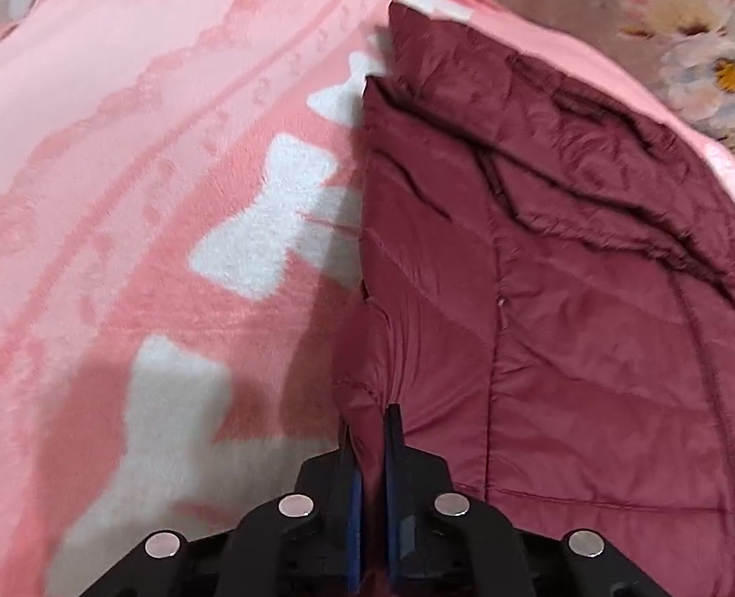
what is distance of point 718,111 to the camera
about 52.5 cm
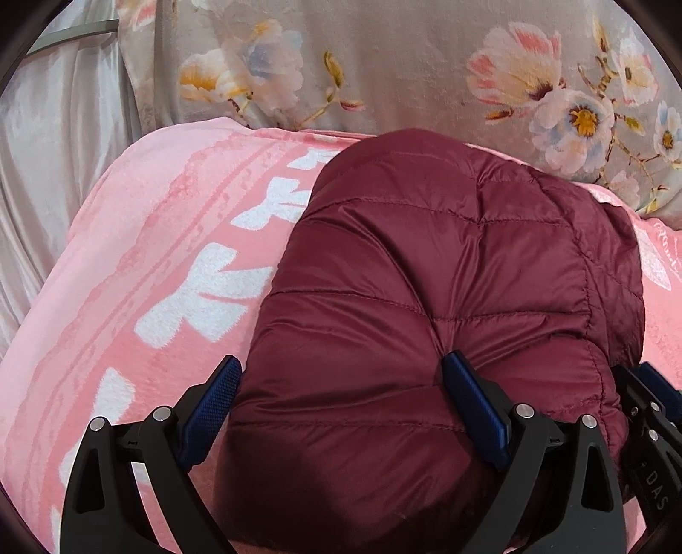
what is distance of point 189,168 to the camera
about 30.4 cm
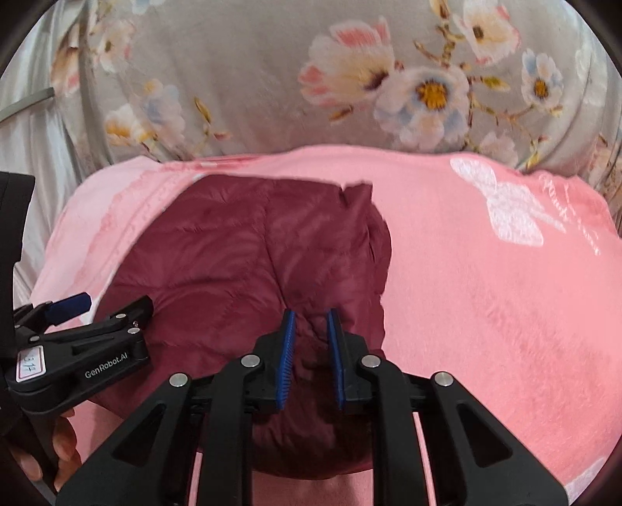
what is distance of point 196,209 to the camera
about 21.8 cm
